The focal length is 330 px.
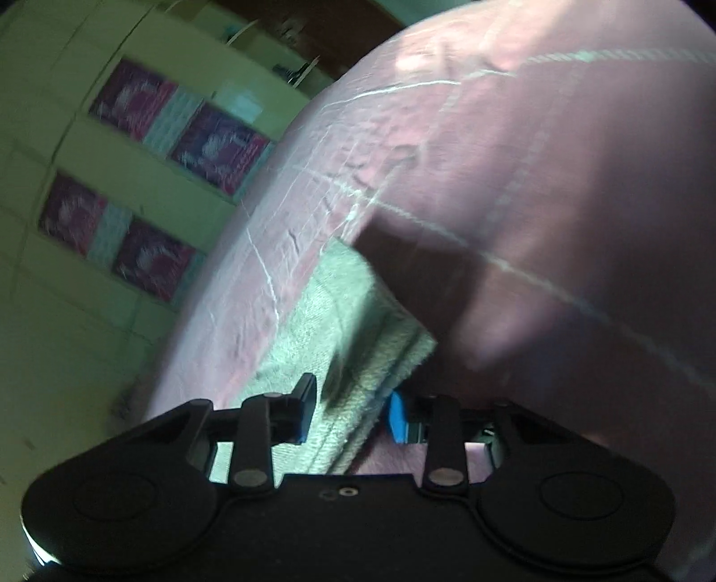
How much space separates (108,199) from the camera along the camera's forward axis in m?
1.506

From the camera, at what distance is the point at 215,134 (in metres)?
1.636

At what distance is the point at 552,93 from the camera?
14.0 centimetres

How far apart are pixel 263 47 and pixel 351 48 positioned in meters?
0.744

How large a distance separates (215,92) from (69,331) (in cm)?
180.4

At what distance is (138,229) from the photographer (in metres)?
1.654

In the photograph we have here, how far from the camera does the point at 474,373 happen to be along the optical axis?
0.120 metres

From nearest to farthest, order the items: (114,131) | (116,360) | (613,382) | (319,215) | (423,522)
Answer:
1. (423,522)
2. (613,382)
3. (319,215)
4. (114,131)
5. (116,360)

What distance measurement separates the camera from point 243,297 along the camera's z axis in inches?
20.17

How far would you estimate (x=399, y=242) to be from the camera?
0.695ft

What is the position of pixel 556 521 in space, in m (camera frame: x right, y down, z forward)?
(0.034, 0.036, 0.039)

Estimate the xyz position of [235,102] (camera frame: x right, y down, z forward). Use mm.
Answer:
(-691, -1183, 1601)

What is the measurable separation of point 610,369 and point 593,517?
56 millimetres

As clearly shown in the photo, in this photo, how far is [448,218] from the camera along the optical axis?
17.9 cm

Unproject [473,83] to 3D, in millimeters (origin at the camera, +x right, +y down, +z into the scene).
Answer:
(101, -185, 222)

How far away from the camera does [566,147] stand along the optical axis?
0.397 ft

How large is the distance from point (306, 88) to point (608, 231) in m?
2.247

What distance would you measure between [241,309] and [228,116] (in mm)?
1675

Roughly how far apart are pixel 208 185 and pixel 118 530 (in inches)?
79.65

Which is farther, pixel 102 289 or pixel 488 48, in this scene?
pixel 102 289

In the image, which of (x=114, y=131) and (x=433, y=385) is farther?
(x=114, y=131)

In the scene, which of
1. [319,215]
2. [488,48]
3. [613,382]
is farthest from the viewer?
[319,215]
